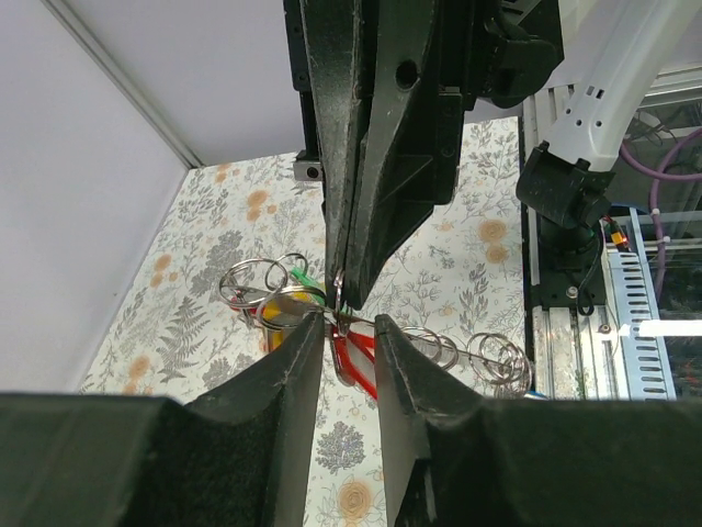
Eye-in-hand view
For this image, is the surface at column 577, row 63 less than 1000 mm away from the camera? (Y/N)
Y
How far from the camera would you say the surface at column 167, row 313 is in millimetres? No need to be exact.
Roughly 739 mm
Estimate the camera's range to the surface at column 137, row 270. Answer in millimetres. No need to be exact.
Roughly 843 mm
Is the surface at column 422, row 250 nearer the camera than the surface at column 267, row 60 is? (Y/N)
Y
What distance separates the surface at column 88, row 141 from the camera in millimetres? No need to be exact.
Roughly 773 mm
